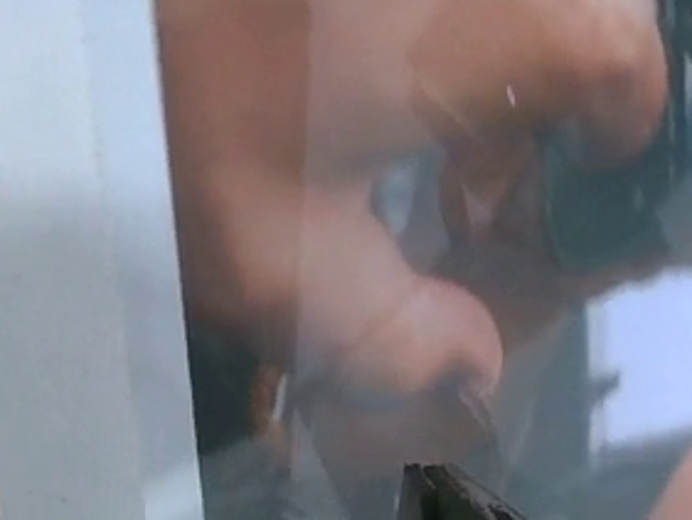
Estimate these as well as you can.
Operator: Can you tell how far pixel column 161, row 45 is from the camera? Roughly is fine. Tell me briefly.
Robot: The distance from the camera to pixel column 161, row 45 is 15 cm.
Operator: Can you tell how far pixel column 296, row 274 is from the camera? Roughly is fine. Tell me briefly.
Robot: The distance from the camera to pixel column 296, row 274 is 17 cm.
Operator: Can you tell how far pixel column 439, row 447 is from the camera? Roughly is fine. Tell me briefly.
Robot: The distance from the camera to pixel column 439, row 447 is 20 cm.
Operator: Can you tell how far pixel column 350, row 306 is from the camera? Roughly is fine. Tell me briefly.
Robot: The distance from the camera to pixel column 350, row 306 is 18 cm.
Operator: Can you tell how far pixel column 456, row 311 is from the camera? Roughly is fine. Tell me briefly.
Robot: The distance from the camera to pixel column 456, row 311 is 19 cm.
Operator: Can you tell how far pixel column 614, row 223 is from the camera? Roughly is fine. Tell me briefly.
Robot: The distance from the camera to pixel column 614, row 223 is 21 cm.
